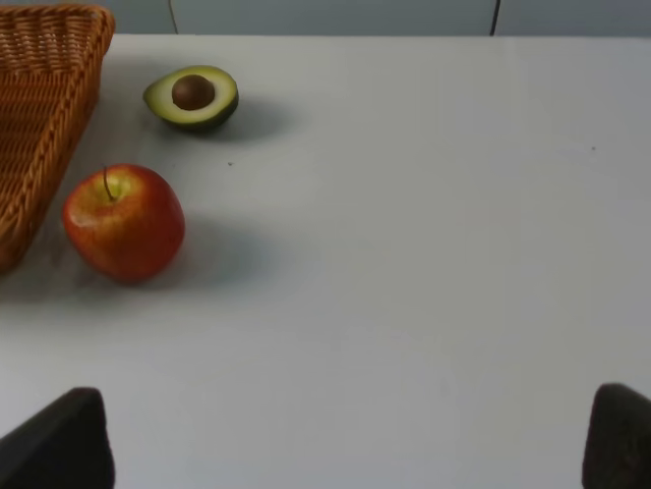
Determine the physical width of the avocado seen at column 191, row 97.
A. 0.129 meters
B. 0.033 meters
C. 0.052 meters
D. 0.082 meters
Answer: D
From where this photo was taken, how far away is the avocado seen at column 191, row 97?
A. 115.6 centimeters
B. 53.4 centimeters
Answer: B
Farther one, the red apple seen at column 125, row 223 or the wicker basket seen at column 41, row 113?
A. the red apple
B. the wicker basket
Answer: B
